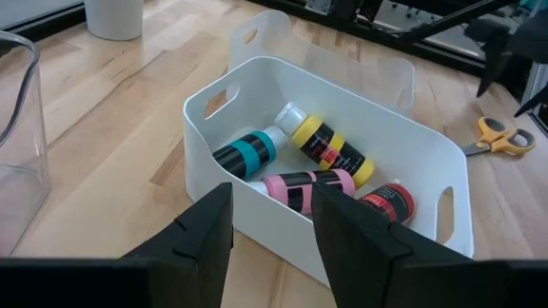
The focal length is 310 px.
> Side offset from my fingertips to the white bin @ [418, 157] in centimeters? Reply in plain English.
Lining my fingers up with the white bin @ [418, 157] takes a sideways move of 13.7 centimetres right.
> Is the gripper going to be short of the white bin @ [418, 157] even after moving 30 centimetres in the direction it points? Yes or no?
no
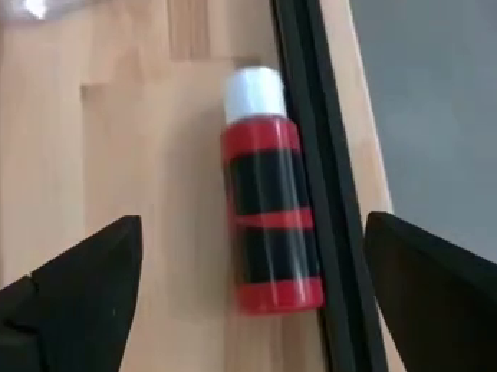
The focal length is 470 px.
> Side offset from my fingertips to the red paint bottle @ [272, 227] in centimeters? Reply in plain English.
Lining my fingers up with the red paint bottle @ [272, 227] takes a sideways move of 0.9 centimetres right.
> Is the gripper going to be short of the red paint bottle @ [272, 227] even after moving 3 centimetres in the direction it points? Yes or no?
yes
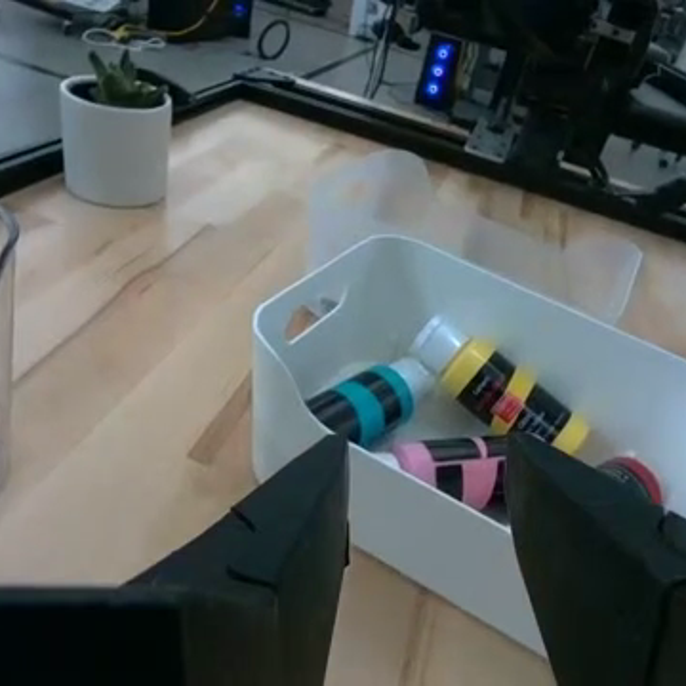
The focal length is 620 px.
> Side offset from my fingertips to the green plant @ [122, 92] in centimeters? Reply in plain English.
Lining my fingers up with the green plant @ [122, 92] takes a sideways move of 18.9 centimetres left.
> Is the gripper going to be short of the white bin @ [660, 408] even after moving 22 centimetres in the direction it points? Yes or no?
no
